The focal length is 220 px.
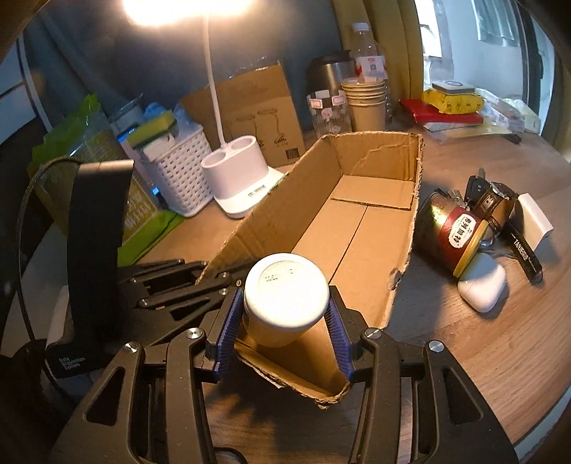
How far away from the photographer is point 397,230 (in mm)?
205

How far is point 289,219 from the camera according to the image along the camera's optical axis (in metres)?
0.223

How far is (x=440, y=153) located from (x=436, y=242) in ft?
0.759

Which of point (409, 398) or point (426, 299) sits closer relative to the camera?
point (409, 398)

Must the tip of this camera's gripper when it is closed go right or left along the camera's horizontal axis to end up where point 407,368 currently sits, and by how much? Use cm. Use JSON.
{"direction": "right", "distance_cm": 4.5}

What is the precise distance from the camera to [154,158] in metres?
0.251

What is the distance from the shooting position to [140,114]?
36.5 centimetres

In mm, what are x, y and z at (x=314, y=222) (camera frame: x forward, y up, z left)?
(250, 12, -37)

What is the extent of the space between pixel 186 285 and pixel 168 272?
19mm

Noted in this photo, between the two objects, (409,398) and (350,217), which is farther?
(350,217)

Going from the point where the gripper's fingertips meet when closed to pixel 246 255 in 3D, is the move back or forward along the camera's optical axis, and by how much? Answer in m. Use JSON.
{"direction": "forward", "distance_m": 0.058}

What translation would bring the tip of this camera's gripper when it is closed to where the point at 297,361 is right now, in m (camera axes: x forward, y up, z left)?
(0.022, -0.063, -0.011)

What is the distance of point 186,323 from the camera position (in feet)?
0.313

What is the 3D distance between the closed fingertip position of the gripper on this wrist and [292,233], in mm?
106

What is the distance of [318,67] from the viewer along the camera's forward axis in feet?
0.992

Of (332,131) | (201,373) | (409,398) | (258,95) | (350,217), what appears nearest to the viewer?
(201,373)

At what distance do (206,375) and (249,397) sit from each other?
0.117 m

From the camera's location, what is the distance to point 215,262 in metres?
0.163

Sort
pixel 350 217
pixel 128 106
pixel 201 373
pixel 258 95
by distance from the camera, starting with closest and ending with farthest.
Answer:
pixel 201 373, pixel 350 217, pixel 258 95, pixel 128 106

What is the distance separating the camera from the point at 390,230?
209 millimetres

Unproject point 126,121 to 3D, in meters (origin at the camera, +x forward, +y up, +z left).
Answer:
(0.352, 0.248, 0.345)

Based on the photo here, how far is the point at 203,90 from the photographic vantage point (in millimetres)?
250

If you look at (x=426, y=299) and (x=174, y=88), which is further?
(x=174, y=88)

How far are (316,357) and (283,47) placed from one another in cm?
45.6

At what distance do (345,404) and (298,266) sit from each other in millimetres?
115

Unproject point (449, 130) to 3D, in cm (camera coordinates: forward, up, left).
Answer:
(30.1, 20.1, -32.7)

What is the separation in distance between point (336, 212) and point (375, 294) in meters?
0.112
